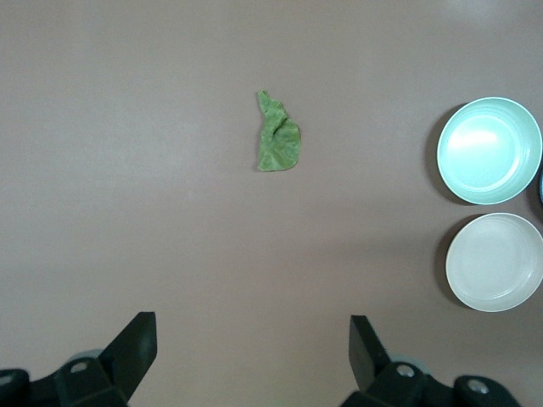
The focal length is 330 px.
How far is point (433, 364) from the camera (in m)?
0.678
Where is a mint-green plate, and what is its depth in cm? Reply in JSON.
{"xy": [489, 146], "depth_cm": 62.2}
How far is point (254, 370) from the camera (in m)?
0.674
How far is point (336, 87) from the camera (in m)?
0.614
